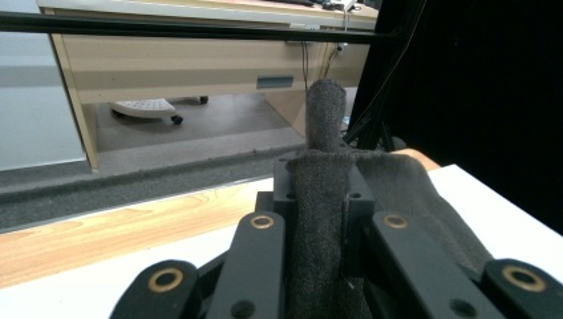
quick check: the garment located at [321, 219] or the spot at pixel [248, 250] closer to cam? the spot at pixel [248, 250]
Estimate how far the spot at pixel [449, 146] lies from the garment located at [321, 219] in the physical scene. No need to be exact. roughly 159 cm
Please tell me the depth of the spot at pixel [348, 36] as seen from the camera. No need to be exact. roughly 114 cm
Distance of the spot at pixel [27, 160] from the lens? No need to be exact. roughly 113 cm
